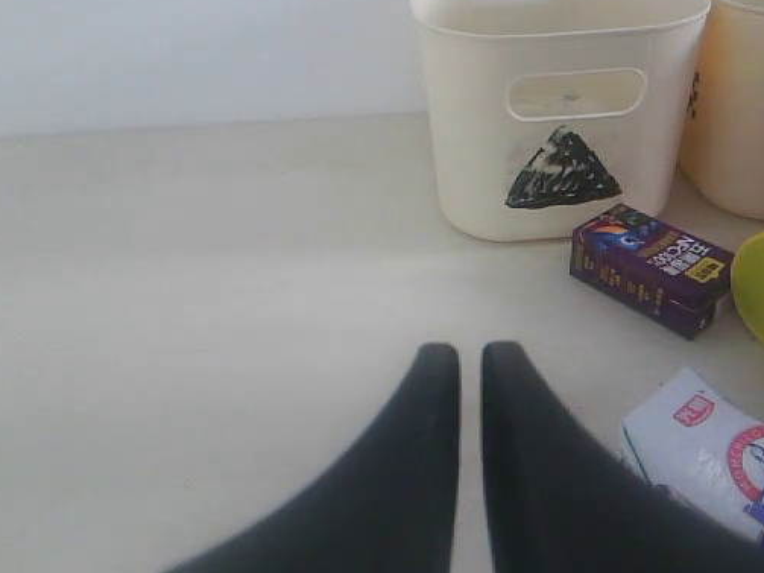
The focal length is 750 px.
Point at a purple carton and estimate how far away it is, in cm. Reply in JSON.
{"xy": [655, 268], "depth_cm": 40.1}
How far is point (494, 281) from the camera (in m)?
0.45
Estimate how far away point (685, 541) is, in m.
0.06
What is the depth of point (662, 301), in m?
0.40
